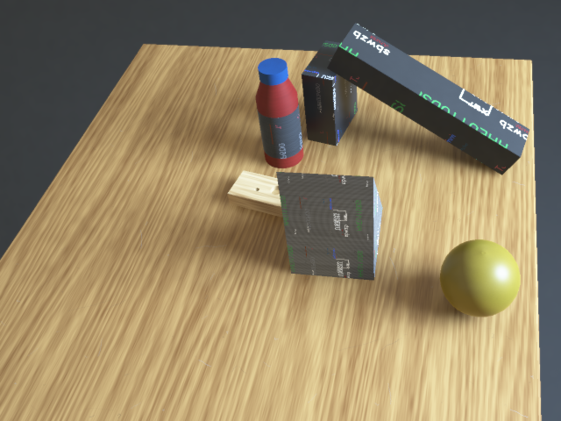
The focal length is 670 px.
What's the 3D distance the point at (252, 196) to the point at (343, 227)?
14.9 centimeters

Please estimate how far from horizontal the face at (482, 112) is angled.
26 deg

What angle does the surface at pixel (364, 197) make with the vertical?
0 deg

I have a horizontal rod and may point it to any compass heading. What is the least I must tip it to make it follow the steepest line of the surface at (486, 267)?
24 deg

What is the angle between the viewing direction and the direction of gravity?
44 deg

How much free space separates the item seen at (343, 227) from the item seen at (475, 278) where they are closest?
6.0 centimeters

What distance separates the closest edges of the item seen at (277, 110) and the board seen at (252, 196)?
3.0 centimeters

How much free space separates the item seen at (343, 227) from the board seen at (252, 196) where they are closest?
1.5 centimeters

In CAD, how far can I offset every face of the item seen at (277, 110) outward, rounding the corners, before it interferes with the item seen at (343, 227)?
6.1 centimeters

